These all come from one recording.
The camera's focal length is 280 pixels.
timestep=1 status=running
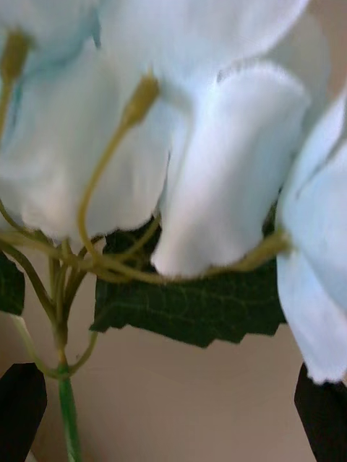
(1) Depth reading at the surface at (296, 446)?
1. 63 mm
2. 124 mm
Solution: 2
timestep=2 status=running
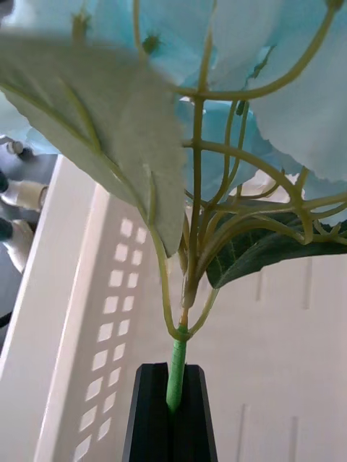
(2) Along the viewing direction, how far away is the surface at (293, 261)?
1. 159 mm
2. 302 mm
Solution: 2
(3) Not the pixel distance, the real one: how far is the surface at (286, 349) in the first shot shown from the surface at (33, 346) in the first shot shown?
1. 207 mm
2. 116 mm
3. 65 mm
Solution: 2
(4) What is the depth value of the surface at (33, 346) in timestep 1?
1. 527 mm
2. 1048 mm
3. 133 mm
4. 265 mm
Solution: 3
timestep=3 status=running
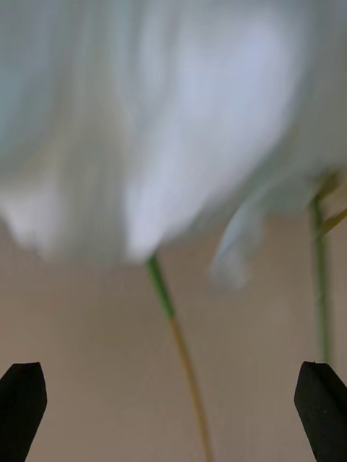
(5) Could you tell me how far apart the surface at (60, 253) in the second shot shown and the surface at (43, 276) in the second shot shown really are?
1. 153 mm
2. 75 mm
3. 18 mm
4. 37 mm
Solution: 4
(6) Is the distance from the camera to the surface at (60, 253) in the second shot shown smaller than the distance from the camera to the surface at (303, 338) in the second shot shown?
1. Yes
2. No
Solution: 2
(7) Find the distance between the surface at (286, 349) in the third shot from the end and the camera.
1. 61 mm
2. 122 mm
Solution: 2
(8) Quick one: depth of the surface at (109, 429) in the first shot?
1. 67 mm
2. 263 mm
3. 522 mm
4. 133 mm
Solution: 4
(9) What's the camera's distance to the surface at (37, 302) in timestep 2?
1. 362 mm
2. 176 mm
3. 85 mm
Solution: 1
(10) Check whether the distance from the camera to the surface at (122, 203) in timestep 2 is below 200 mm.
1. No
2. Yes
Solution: 1
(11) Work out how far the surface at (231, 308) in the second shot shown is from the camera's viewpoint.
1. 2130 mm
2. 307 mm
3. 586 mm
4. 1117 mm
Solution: 2
